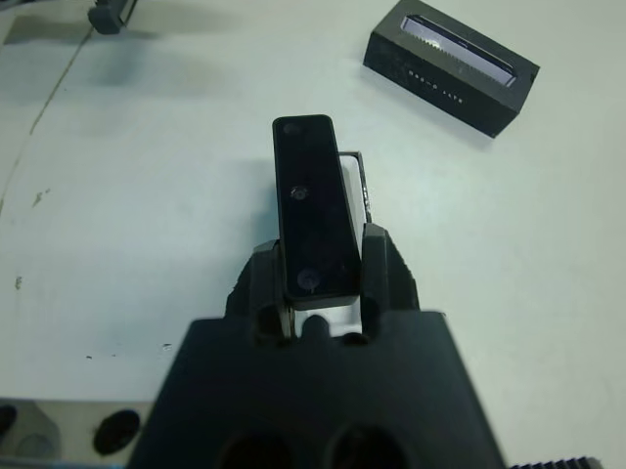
The estimated depth of the spot at <100, 79> from the camera is 190 mm.
Out of the spot at <207, 311> and the spot at <405, 220>, closest to the camera is the spot at <207, 311>.
The spot at <456, 300> sits 172 mm from the camera.
Looking through the camera, the spot at <212, 154> is about 182 mm away.
Relative to the camera, the spot at <250, 183> sits at a depth of 180 mm.
